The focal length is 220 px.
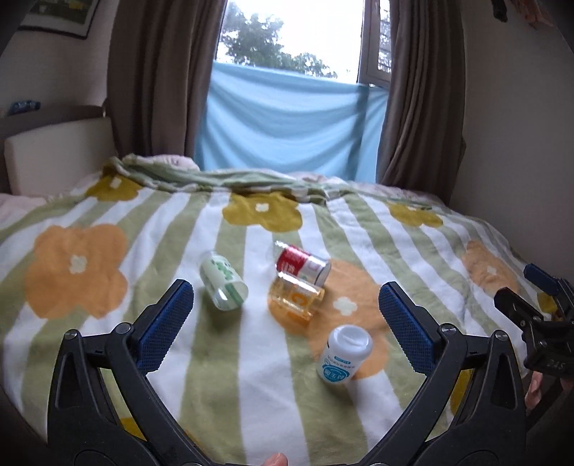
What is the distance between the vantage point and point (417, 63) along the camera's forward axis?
2.751ft

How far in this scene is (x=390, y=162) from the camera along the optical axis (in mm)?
1136

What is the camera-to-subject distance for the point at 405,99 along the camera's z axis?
971 mm

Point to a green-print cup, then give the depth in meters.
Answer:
(224, 285), 0.317 meters

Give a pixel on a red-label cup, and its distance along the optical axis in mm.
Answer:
[303,267], 400 mm

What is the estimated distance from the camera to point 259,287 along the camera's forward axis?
0.402m

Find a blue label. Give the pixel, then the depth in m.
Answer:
(336, 373), 0.228 m

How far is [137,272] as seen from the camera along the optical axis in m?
0.362

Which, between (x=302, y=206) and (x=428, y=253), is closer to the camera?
(x=428, y=253)

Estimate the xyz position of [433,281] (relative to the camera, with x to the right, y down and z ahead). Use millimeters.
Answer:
(366, 153, 451)

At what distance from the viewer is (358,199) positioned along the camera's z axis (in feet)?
2.562

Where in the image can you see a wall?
(520, 125)

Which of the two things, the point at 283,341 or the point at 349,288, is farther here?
the point at 349,288

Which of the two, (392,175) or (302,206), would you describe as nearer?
(302,206)

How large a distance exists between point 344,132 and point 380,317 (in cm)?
110.6

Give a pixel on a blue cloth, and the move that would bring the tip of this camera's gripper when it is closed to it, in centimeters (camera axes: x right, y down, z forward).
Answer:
[287,118], offset (0.4, -58.7, 99.6)

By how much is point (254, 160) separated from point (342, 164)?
524mm

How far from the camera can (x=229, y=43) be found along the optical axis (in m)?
0.902

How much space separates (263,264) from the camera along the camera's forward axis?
465mm

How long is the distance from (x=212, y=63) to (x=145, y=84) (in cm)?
34.3

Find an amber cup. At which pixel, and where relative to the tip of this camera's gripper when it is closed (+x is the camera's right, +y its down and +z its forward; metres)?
[294,299], offset (0.013, 0.089, 0.199)

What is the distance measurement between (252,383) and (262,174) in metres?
0.724

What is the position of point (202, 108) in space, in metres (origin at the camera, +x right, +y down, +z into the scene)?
(-0.420, -0.557, 0.947)
